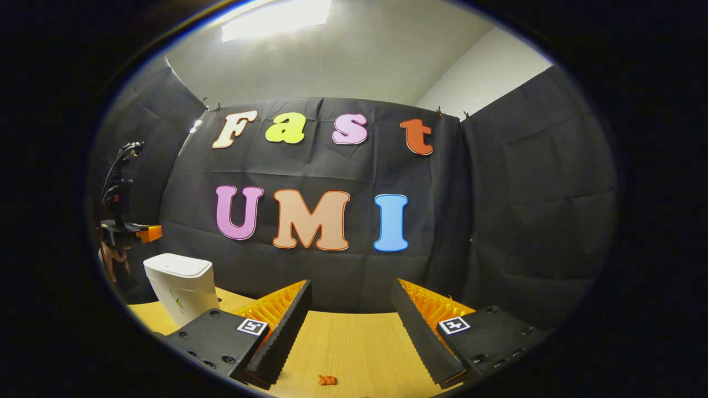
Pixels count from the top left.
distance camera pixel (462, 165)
0.894 meters
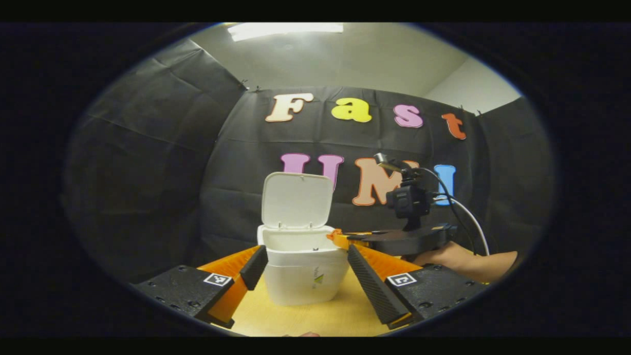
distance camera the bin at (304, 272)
0.264 meters
